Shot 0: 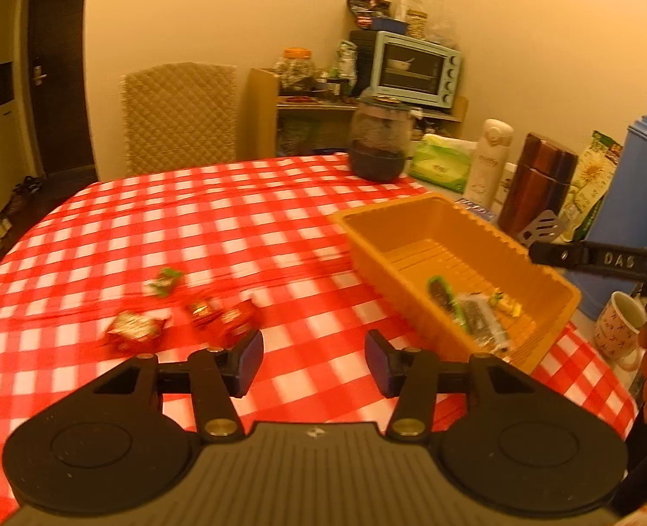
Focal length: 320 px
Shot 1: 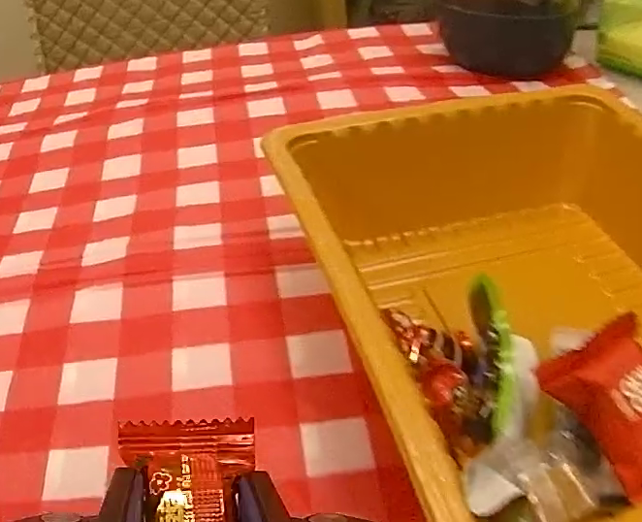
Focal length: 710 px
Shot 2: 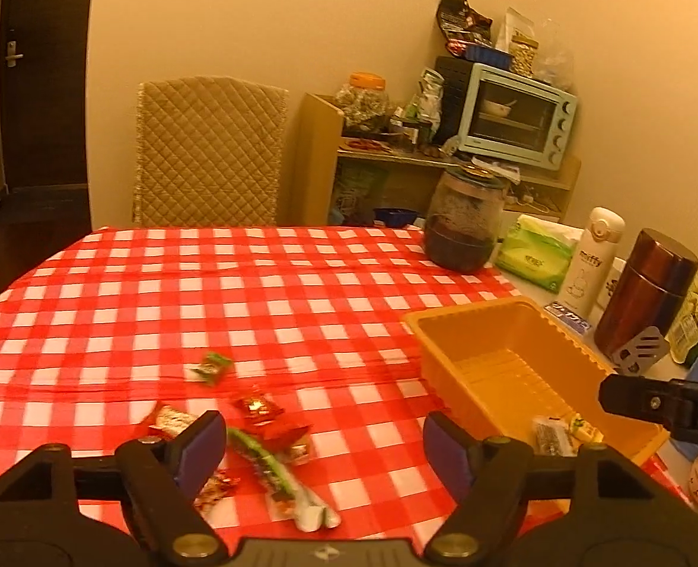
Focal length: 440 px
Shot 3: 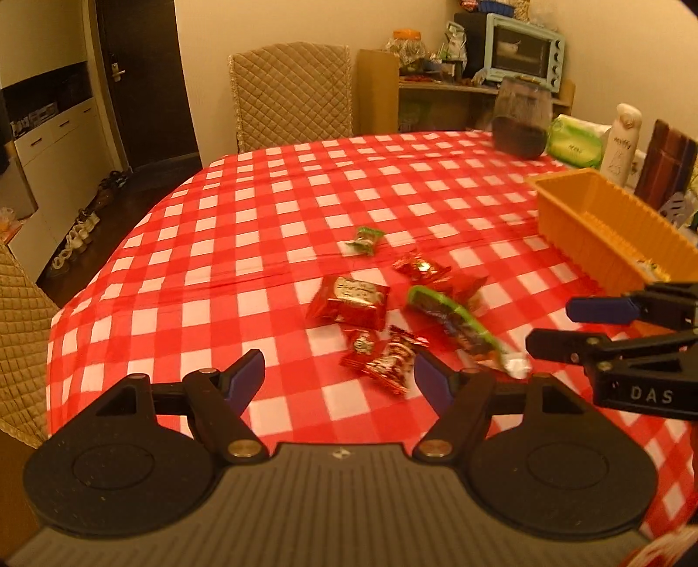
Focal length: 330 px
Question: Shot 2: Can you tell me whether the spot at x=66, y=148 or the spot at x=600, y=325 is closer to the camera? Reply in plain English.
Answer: Weighing the spot at x=66, y=148 against the spot at x=600, y=325 for camera distance, the nearer is the spot at x=600, y=325.

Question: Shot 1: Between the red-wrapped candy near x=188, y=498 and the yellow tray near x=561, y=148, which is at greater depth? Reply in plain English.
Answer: Between the yellow tray near x=561, y=148 and the red-wrapped candy near x=188, y=498, the one that lies farther from the camera is the yellow tray.

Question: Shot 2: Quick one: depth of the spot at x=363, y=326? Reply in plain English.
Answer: The picture puts the spot at x=363, y=326 at a depth of 0.550m.

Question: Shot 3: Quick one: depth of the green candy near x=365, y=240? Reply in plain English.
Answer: The green candy near x=365, y=240 is at a depth of 0.333m.

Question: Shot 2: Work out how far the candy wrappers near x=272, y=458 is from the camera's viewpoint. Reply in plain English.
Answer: The z-distance from the camera to the candy wrappers near x=272, y=458 is 0.320m.

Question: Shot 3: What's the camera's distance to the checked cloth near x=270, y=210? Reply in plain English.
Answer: Relative to the camera, the checked cloth near x=270, y=210 sits at a depth of 0.414m.

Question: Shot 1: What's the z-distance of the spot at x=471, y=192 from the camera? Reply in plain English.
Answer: Looking through the camera, the spot at x=471, y=192 is about 0.409m away.

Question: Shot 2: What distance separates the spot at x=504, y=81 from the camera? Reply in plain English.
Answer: The picture puts the spot at x=504, y=81 at a depth of 1.232m.

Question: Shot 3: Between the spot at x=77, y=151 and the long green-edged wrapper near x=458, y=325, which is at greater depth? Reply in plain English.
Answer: Of the pair the spot at x=77, y=151 and the long green-edged wrapper near x=458, y=325, the one farther out is the spot at x=77, y=151.

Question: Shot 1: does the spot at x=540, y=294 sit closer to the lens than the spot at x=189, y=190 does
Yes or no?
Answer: yes

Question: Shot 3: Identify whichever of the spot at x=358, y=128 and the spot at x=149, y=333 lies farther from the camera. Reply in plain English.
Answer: Comparing the spot at x=149, y=333 and the spot at x=358, y=128, the more distant object is the spot at x=358, y=128.

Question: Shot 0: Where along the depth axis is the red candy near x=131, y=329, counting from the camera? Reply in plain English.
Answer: The picture puts the red candy near x=131, y=329 at a depth of 0.252m.

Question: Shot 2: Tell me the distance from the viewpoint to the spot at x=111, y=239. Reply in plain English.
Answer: The spot at x=111, y=239 appears at a camera distance of 0.633m.

